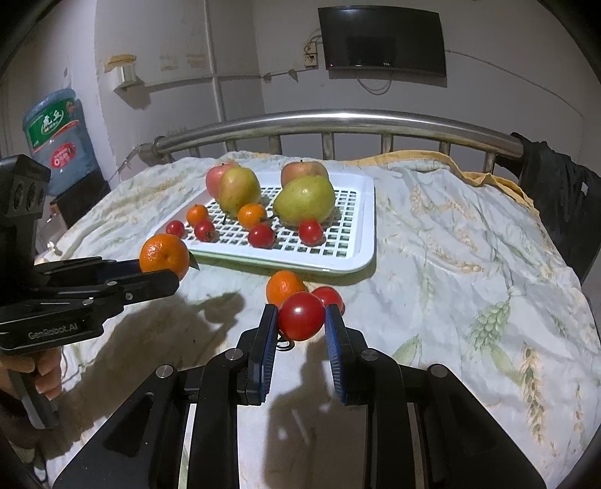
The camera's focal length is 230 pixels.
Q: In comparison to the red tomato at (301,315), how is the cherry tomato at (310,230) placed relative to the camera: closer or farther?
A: farther
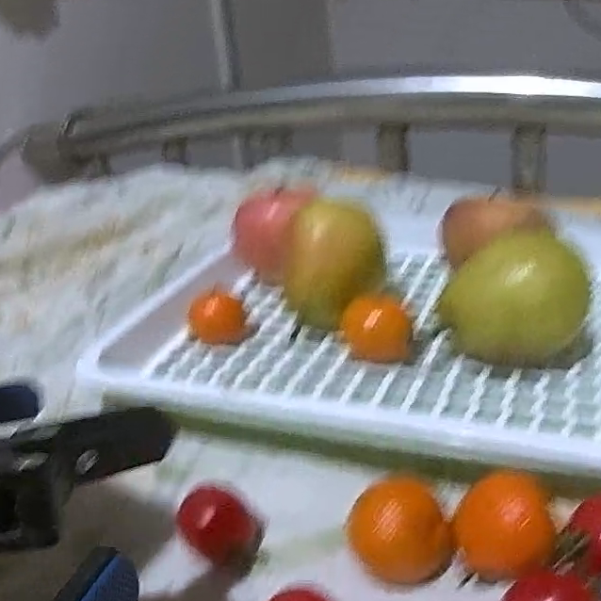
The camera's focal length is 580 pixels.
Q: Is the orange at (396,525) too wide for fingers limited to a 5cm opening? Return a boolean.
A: false
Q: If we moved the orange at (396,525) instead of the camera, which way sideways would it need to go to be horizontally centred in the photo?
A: left
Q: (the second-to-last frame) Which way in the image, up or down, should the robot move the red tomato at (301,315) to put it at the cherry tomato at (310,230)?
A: up
